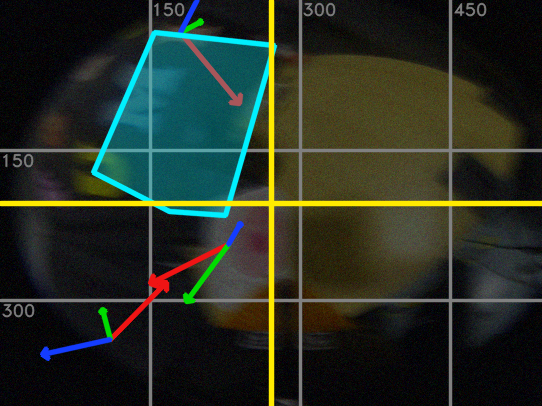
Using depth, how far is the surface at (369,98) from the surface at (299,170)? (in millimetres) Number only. 223
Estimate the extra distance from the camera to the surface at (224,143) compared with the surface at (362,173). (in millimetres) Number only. 71
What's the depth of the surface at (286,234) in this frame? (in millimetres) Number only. 149
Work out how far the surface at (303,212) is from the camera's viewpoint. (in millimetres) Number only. 327
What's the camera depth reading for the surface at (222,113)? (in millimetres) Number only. 663
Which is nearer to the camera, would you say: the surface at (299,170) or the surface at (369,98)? surface at (369,98)
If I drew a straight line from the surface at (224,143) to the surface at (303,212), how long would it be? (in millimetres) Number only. 207
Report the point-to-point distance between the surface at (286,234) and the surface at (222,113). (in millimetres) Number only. 730
